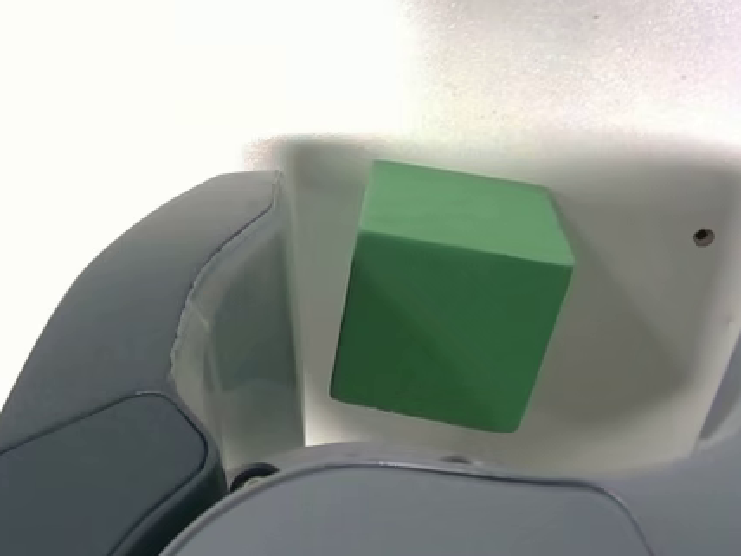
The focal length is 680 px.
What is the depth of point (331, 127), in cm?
15.6
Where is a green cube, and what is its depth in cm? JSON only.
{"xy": [461, 265], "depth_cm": 11.6}
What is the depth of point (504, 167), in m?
0.152
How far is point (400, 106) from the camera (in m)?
0.151
